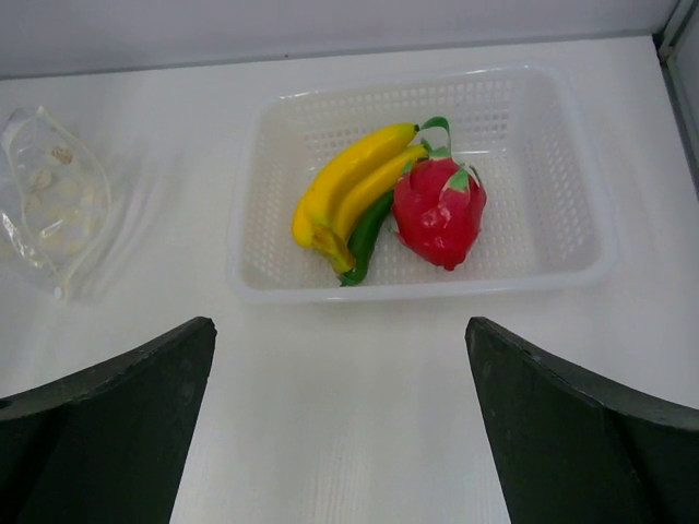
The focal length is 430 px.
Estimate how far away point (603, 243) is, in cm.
35.5
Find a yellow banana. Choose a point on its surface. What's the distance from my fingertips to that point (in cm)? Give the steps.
Where the fingertips would meet: pixel (338, 323), depth ≈ 14.9 cm
Yellow banana: pixel (377, 147), depth ≈ 47.4 cm
Ahead = object depth − fingertip depth = 47.4 − 14.9 = 32.5 cm
Right of the fingertips ≈ 3.5 cm
Down from the fingertips ≈ -15.1 cm
Distance = √(ahead² + right² + down²) = √(32.5² + 3.5² + (-15.1)²) = 36.0 cm
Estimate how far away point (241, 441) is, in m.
0.433
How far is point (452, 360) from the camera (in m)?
0.433
